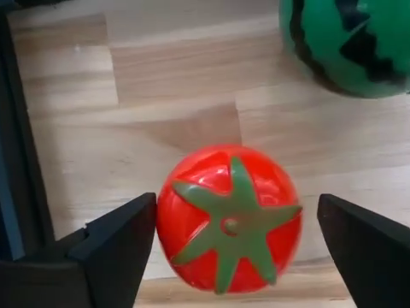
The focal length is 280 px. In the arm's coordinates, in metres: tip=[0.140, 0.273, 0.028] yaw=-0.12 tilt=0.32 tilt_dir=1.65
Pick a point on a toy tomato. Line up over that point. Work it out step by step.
Toy tomato: at (229, 217)
Where the gripper would land: (238, 205)
Error right in the image ~ -0.003 m
Error up in the image ~ -0.001 m
Image right, in the arm's axes = (cos(yaw), sin(yaw)) = (cos(-0.12), sin(-0.12)) = (0.993, -0.120)
Image up, in the arm's axes = (-sin(yaw), cos(yaw)) = (0.120, 0.993)
Move = error right * image right + error up * image up = -0.003 * (0.993, -0.120) + (-0.001) * (0.120, 0.993) = (-0.003, -0.001) m
Target = tip + move = (0.140, 0.273) + (-0.003, -0.001) = (0.137, 0.272) m
Length of the move = sqrt((-0.003)**2 + (-0.001)**2) = 0.003 m
Lined up already (within 0.02 m)? 0.003 < 0.02, so yes
